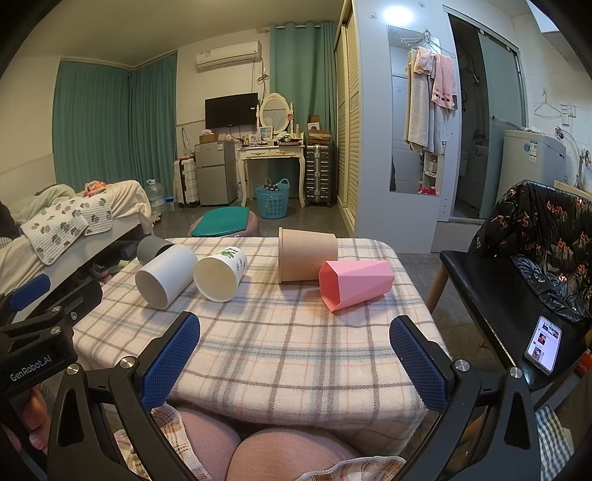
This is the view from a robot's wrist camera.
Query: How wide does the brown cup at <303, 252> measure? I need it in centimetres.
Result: 8.7 centimetres
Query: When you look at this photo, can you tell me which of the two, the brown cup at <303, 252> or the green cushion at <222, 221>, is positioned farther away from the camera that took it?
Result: the green cushion
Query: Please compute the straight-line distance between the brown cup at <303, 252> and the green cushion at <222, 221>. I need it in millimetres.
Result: 537 millimetres
